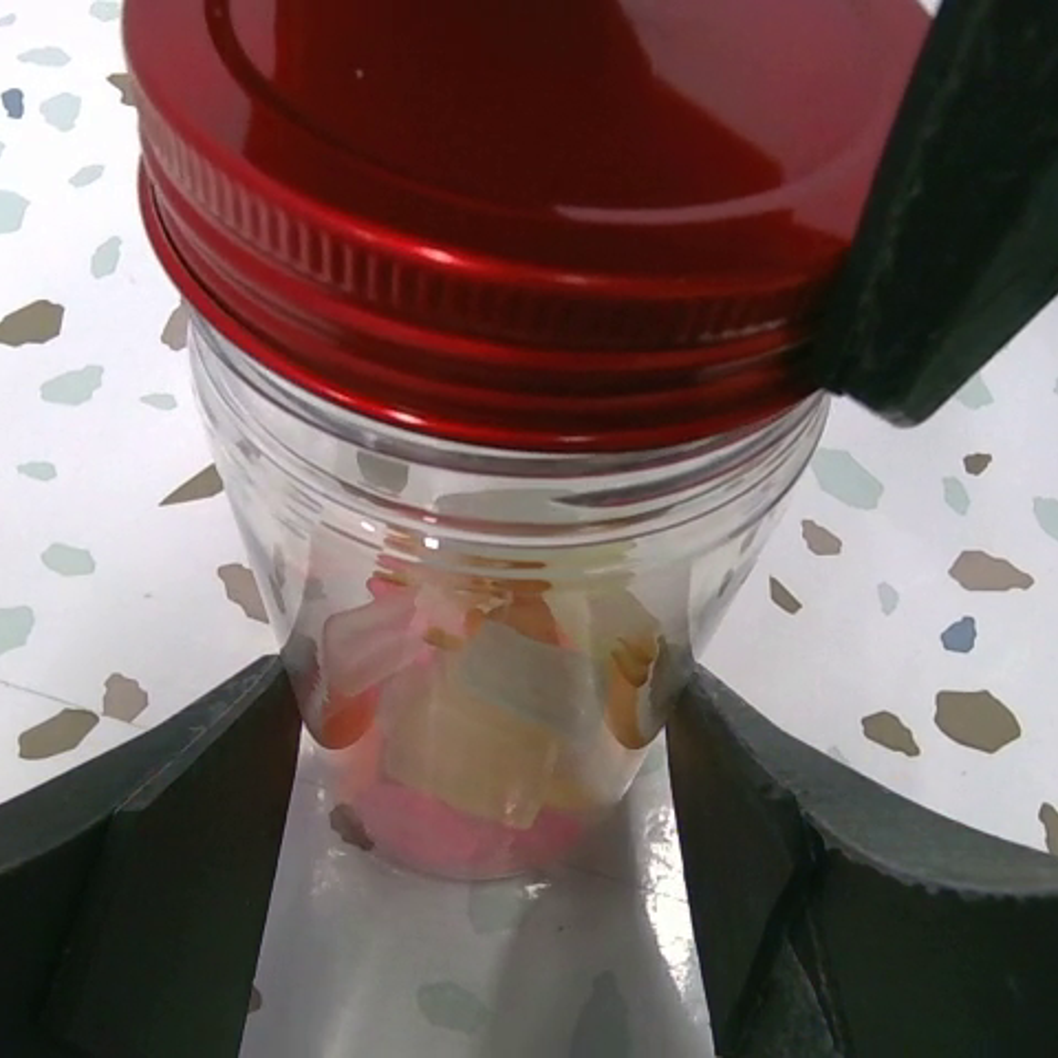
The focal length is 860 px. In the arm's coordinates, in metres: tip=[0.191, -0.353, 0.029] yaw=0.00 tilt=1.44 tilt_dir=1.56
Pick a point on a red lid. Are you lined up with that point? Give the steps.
Red lid: at (494, 221)
Where the gripper would land if lowered straight down: (482, 677)
Offset right in the picture ~ -0.005 m
Offset up in the picture ~ -0.021 m (as if seen from straight overhead; perspective puts the point's pixel above the landing spot)
Picture right, in the arm's axes = (cos(yaw), sin(yaw)) = (cos(0.00), sin(0.00)) = (1.000, 0.000)
Picture up, in the arm's axes = (-sin(yaw), cos(yaw)) = (0.000, 1.000)
Move = offset right * picture right + offset up * picture up = -0.005 * (1.000, 0.000) + (-0.021) * (0.000, 1.000) = (-0.005, -0.021) m
New position = tip + move = (0.191, -0.353) + (-0.005, -0.021) = (0.186, -0.374) m
Length of the move = sqrt((-0.005)**2 + (-0.021)**2) = 0.022 m
Lined up (within 0.02 m)? 0.022 >= 0.02, so no
